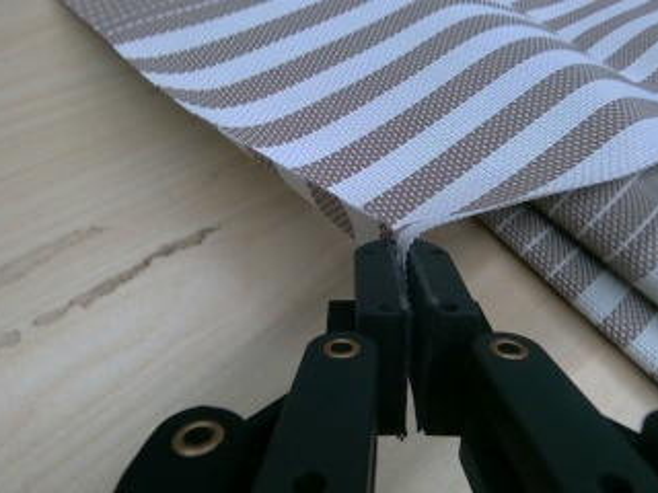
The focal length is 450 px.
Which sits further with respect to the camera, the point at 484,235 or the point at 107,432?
the point at 484,235

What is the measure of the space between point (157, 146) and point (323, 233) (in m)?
0.08

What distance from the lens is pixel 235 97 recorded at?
196 mm

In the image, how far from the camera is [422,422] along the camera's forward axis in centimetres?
8.3

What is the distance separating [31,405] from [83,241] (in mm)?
58

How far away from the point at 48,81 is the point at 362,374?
0.711ft

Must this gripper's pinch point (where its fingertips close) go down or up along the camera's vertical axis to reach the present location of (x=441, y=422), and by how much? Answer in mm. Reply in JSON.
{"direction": "down", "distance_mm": 25}

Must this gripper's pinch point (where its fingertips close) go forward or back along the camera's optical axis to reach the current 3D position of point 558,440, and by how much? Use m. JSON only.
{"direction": "back", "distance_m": 0.061}

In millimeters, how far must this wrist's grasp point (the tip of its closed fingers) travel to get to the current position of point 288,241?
69

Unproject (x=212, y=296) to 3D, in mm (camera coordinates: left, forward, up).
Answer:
(41, 160, -18)

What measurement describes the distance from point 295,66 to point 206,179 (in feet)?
0.22

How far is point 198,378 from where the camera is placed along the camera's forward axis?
145 millimetres

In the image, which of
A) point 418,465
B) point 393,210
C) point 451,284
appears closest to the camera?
point 451,284

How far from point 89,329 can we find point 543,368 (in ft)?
0.46

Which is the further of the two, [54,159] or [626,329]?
[54,159]

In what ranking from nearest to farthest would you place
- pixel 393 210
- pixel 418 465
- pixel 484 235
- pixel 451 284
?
pixel 451 284, pixel 418 465, pixel 393 210, pixel 484 235

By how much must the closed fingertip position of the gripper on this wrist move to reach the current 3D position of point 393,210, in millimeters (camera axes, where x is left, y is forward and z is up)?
(-6, 47, 20)

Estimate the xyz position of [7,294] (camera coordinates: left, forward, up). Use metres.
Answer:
(0.108, 0.156, -0.016)

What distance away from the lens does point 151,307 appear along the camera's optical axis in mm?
157

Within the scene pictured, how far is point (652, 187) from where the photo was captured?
0.554ft

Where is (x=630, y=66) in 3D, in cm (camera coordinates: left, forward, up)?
(-16.6, 23.3, 9.9)

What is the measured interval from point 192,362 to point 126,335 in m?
0.02

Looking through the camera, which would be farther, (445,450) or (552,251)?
(552,251)

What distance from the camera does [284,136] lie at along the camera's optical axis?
183 mm

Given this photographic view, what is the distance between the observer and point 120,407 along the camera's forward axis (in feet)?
0.46

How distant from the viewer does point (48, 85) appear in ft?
0.68

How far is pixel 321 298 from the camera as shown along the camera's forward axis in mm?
162
